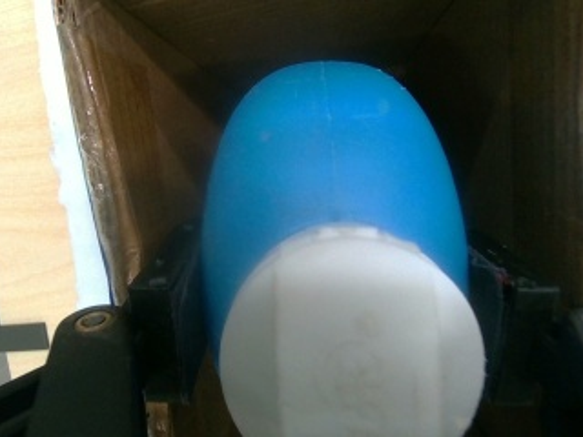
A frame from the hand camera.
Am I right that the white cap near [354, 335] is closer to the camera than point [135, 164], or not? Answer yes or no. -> Yes.
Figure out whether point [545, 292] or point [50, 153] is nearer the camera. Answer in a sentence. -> Point [545, 292] is the nearer one.
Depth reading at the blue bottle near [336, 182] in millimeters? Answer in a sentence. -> The depth is 67 millimeters.
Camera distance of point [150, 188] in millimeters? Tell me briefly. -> 99 millimeters, roughly.
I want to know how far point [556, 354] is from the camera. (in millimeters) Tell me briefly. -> Depth: 65 millimeters.
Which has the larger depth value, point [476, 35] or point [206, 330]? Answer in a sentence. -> I think point [476, 35].
